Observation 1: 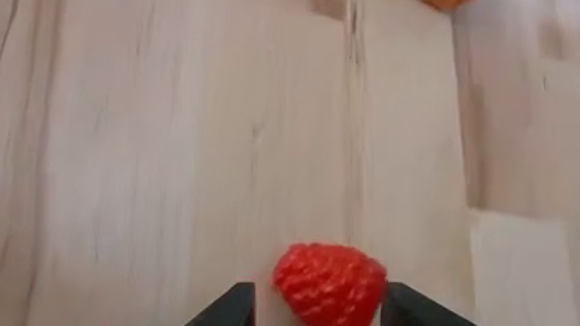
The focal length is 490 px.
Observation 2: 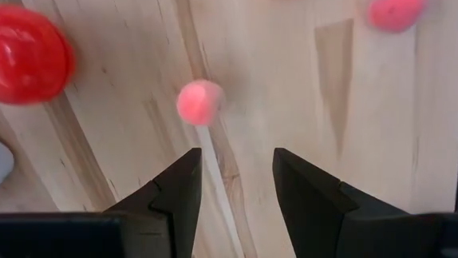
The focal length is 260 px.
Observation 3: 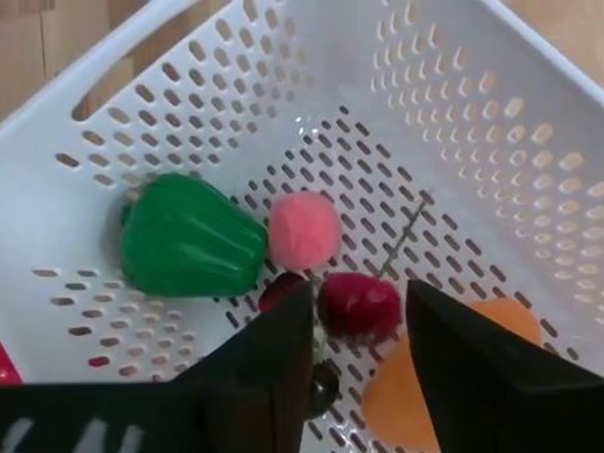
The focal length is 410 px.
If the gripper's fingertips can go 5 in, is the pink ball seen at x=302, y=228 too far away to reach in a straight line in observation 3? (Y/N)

N.

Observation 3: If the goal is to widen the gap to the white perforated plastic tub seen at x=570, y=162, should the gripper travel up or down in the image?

Down.

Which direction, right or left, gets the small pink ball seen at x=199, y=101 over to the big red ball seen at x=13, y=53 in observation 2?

Left.

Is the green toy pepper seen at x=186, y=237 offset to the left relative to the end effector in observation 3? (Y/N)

Y.

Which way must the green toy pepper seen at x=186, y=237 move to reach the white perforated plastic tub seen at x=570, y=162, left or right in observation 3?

Right.

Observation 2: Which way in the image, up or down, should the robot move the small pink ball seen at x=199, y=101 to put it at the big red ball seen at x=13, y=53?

Up.

